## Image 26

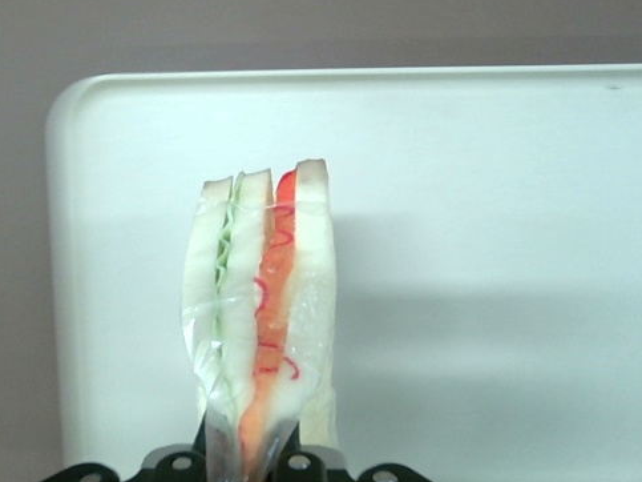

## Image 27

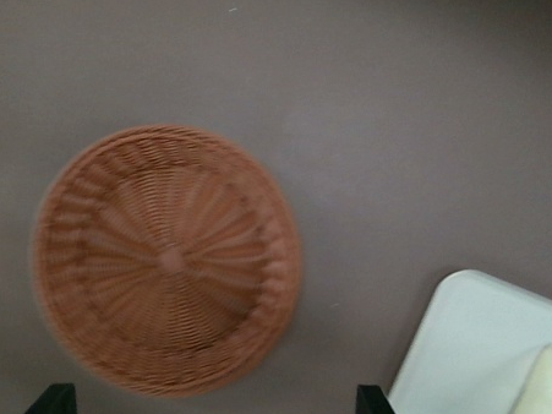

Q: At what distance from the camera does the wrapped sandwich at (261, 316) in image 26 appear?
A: ~13.8 cm
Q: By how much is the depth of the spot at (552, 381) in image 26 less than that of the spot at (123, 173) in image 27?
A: 22.0 cm
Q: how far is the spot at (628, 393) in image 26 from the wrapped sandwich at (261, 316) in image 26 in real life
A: ~28.1 cm
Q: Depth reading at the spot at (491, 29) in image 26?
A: ~30.8 cm
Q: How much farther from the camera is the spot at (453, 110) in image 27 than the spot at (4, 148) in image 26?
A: 24.2 cm
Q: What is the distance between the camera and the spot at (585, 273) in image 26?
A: ~31.5 cm
